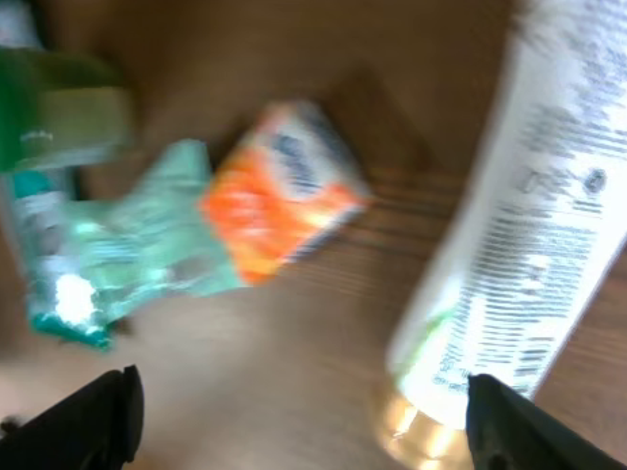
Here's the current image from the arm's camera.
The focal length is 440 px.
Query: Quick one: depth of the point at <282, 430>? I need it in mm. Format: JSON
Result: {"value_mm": 264}
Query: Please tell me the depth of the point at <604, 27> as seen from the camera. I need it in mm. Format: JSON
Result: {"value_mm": 107}
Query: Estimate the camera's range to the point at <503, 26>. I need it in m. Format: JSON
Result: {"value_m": 0.156}
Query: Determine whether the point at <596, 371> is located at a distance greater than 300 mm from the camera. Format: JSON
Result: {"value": false}
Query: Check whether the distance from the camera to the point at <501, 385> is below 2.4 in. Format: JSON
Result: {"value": false}
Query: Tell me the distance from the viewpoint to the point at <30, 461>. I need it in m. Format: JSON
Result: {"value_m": 0.059}
